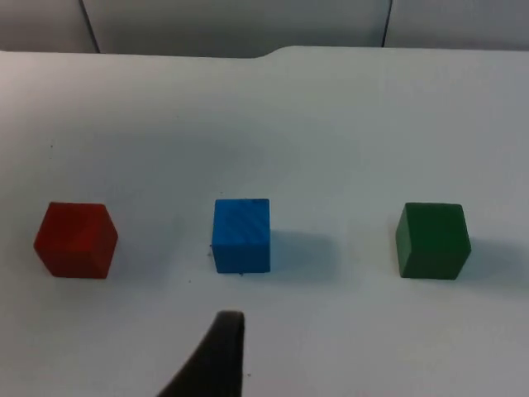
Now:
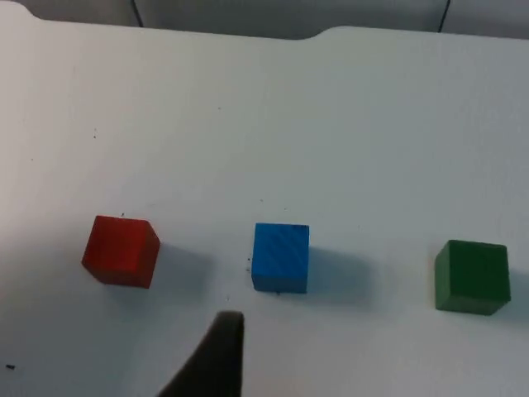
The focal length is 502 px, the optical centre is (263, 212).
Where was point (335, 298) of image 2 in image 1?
[299, 275]
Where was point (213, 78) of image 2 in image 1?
[170, 89]
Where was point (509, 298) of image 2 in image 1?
[469, 251]
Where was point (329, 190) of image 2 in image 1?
[288, 178]
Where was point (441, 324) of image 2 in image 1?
[407, 291]
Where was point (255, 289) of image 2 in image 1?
[218, 272]
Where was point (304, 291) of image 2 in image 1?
[267, 268]
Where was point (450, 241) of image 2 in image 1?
[406, 204]
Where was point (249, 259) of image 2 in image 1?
[209, 241]
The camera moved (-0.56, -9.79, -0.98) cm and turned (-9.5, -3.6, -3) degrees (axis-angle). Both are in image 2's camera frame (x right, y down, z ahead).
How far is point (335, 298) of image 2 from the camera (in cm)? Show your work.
Same point in image 1: (299, 275)
Lens distortion: small
With the camera's turn undone = (299, 275) rotated by (9.5, 3.6, 3) degrees = (329, 194)
Disparity in y = 194 - 298 = -104 px
Pixels from centre = 194 - 212 = -18 px
Depth = (focal length * move down - pixels from centre * move ahead) / disparity = (502 * (-9.79) - (-18) * (-0.98)) / (-104) = (-4914.58 - 17.64) / (-104) = -4932.22 / (-104) = 47.4 cm
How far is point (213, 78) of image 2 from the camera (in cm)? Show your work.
Same point in image 1: (170, 89)
Lens distortion: small
With the camera's turn undone = (170, 89) rotated by (9.5, 3.6, 3) degrees = (207, -6)
Disparity in y = -6 - 78 = -84 px
Pixels from centre = -6 - 212 = -218 px
Depth = (focal length * move down - pixels from centre * move ahead) / disparity = (502 * (-9.79) - (-218) * (-0.98)) / (-84) = (-4914.58 - 213.64) / (-84) = -5128.22 / (-84) = 61.1 cm
